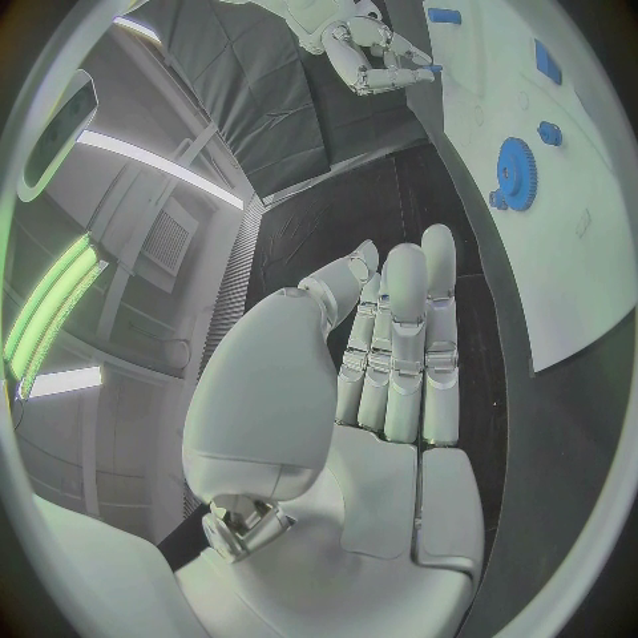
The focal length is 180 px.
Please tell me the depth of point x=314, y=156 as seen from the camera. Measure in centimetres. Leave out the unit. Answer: 105.2
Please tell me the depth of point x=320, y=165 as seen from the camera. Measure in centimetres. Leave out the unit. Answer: 111.0
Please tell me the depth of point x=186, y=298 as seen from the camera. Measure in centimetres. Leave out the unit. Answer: 158.2
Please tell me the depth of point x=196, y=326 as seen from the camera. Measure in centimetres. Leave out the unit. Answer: 141.9
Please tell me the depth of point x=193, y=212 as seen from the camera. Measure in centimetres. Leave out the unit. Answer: 176.8
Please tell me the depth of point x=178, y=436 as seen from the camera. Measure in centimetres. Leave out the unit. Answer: 110.5
